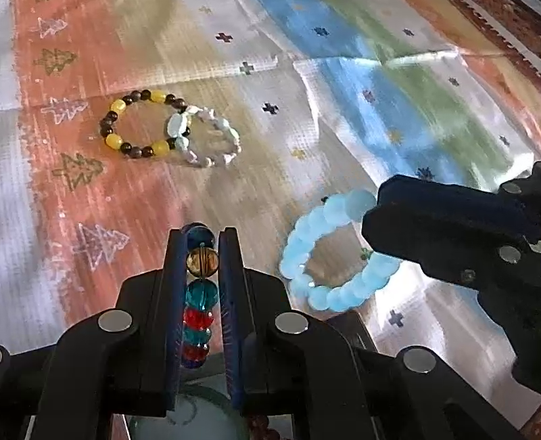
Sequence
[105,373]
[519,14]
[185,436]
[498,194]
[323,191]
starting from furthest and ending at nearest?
[519,14]
[323,191]
[185,436]
[498,194]
[105,373]

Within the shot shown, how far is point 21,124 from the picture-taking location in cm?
30.3

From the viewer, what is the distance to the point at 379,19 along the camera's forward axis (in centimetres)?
59.5

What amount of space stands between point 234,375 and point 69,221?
0.249 meters

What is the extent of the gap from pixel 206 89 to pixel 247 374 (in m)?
0.357

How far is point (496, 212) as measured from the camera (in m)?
0.120

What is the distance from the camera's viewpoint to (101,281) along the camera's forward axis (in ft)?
0.881

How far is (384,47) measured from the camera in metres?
0.546

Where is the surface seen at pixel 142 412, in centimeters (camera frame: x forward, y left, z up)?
(7.2, 2.3, -3.8)

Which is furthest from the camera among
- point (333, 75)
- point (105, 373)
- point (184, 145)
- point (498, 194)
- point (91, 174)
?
point (333, 75)

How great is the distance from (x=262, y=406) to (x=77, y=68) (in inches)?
15.05

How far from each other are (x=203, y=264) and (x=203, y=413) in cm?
16.8

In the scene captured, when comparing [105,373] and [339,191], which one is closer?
[105,373]

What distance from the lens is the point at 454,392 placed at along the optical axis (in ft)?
0.224

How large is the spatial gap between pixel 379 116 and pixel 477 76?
0.916 ft

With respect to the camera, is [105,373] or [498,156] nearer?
[105,373]

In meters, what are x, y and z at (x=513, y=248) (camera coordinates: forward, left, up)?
(0.108, -0.072, -0.011)

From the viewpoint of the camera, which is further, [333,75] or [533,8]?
[533,8]

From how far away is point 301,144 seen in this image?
1.285ft

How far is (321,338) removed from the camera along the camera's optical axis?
81 millimetres

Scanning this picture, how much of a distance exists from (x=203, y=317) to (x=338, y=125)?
0.343 m

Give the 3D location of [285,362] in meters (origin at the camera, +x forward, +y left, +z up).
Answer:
(0.079, -0.004, -0.028)

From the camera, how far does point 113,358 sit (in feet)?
0.240
